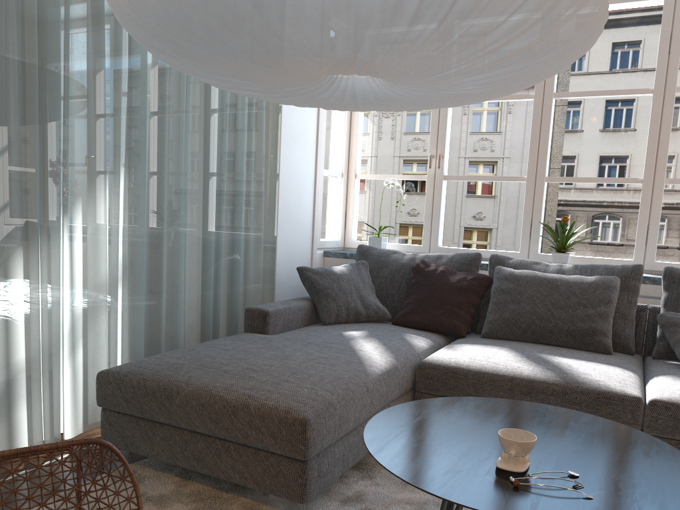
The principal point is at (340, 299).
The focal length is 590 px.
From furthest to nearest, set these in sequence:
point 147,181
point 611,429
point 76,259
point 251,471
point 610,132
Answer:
point 610,132 > point 147,181 > point 76,259 > point 251,471 > point 611,429

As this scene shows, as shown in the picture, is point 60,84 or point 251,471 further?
point 60,84

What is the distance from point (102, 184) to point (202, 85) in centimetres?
82

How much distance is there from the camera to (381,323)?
11.4ft

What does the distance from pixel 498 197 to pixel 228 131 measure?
5851 centimetres

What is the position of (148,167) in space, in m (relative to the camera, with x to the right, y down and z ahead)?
(-0.87, -0.60, 2.68)

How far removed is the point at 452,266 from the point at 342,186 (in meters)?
1.30

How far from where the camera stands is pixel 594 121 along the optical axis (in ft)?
177

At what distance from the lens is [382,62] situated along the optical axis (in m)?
1.55

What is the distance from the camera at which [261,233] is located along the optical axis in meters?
3.54

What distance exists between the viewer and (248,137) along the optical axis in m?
3.33

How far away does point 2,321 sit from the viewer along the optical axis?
2.14m

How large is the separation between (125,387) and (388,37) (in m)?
1.56

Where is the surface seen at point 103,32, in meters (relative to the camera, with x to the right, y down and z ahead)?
(-0.96, -1.09, 2.39)

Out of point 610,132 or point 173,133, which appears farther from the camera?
point 610,132

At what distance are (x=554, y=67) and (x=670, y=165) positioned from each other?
187ft

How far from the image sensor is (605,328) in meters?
2.96

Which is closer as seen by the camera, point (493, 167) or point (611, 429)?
point (611, 429)

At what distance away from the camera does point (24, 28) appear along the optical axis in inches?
82.3

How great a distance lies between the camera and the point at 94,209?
2441mm

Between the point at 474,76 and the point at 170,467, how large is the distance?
1.83 metres

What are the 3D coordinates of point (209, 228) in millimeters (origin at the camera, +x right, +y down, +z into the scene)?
(-690, -376, 3105)

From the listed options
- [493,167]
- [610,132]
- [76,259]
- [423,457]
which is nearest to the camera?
[423,457]
